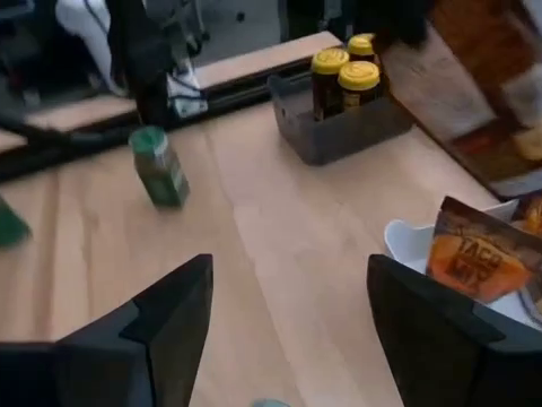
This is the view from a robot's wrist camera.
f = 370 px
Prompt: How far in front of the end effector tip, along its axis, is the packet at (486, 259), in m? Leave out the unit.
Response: 0.165

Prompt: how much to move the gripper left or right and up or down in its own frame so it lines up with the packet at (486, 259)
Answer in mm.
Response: right by 176 and down by 89

